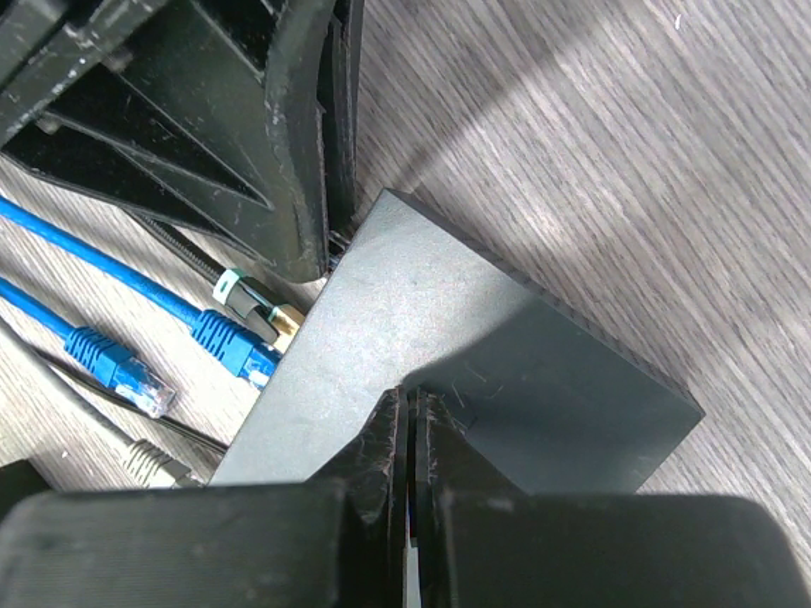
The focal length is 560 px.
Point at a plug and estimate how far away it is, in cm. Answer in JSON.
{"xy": [115, 366], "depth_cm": 19.8}
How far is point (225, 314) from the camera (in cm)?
19.2
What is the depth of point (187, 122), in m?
0.107
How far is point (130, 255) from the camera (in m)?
0.198
